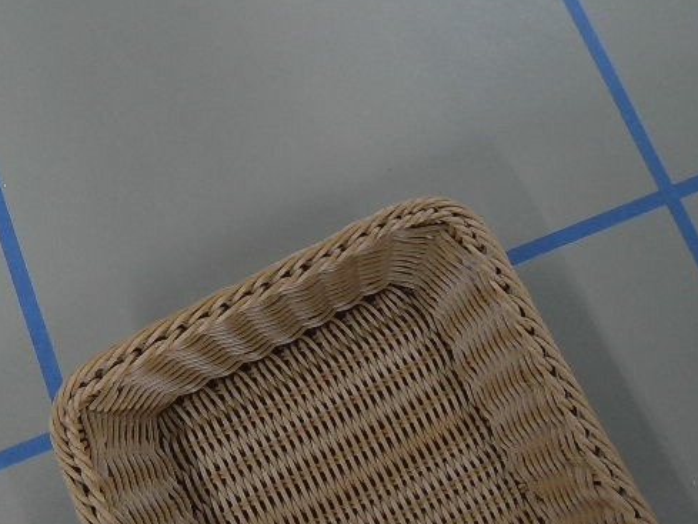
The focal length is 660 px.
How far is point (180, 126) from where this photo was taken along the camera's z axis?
1.385 feet

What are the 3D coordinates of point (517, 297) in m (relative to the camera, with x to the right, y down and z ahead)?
(0.087, 0.018, 0.345)

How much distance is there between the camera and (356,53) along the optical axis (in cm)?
43.9

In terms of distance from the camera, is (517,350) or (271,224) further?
(271,224)

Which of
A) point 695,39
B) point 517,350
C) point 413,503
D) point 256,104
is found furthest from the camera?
point 695,39

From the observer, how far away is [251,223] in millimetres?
411

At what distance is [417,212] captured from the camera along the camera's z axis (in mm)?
350

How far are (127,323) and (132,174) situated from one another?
9.4cm

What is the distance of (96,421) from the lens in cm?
33.4

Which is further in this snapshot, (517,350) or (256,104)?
(256,104)

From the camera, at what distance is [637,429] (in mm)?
397

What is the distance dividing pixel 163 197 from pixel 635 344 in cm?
30.5

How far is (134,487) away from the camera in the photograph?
0.342m

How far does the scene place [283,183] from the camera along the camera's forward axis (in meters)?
0.418

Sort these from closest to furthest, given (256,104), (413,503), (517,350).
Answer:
(517,350) → (413,503) → (256,104)

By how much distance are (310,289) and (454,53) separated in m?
0.197

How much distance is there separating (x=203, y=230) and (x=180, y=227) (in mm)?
14

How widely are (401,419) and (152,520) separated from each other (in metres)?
0.145

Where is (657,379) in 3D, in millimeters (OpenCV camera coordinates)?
(186, 71, 404)

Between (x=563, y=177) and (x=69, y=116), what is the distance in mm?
318

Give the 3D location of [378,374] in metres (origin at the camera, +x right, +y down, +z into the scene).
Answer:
(0.017, 0.066, 0.386)

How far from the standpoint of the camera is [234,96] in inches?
16.86
